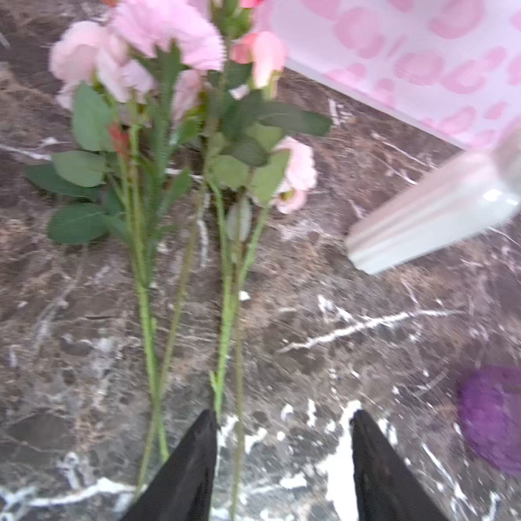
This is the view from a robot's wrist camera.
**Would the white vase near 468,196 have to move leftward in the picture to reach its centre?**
yes

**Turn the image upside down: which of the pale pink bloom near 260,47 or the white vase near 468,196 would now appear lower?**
the pale pink bloom

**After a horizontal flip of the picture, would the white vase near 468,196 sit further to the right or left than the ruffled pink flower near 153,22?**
left

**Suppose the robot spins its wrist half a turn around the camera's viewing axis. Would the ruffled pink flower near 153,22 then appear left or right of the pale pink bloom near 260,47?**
right

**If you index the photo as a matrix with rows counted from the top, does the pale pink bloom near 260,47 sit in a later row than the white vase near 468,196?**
no

